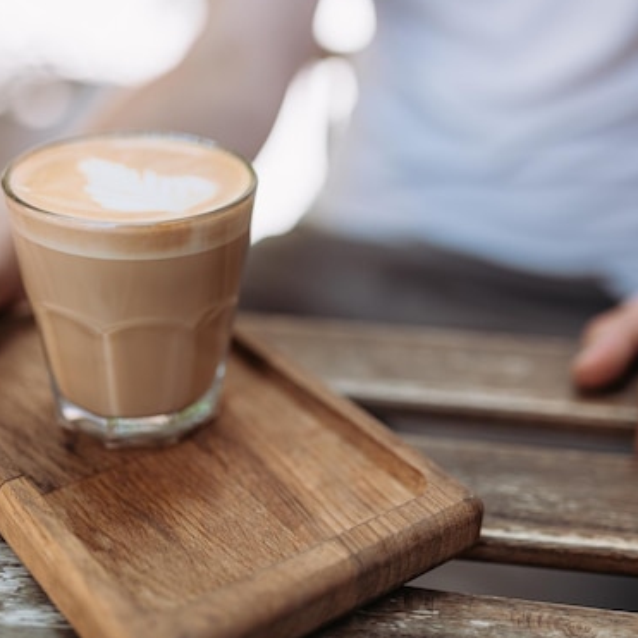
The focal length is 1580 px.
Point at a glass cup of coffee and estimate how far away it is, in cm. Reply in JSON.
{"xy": [133, 274], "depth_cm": 50.5}
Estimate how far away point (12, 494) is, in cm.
48.1
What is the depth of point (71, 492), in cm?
49.9
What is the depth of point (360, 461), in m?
0.522
